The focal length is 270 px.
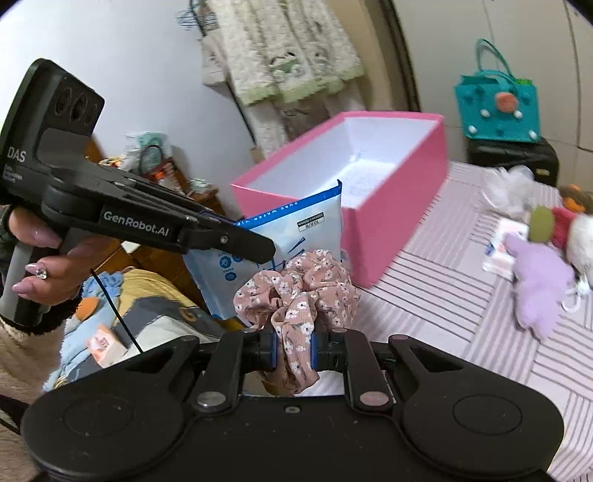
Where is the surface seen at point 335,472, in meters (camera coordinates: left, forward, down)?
(-0.008, 0.037, 0.037)

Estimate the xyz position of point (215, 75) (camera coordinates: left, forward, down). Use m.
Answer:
(0.394, 1.172, -0.947)

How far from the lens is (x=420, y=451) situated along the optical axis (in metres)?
0.038

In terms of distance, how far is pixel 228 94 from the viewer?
1362 millimetres

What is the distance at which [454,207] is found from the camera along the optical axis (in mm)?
350

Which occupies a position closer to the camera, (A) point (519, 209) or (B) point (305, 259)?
(B) point (305, 259)

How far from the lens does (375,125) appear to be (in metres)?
0.449

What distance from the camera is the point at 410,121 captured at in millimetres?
394

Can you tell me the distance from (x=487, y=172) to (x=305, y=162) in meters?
0.293

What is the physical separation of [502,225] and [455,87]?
679mm

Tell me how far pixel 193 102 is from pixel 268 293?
4.870ft

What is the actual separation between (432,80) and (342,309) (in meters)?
1.101

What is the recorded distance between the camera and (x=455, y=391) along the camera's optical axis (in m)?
0.054

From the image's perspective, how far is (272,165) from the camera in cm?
40.4

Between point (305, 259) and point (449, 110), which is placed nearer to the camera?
point (305, 259)

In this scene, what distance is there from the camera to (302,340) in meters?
0.110

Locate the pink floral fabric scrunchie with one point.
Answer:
[296, 289]

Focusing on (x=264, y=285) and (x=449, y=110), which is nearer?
(x=264, y=285)
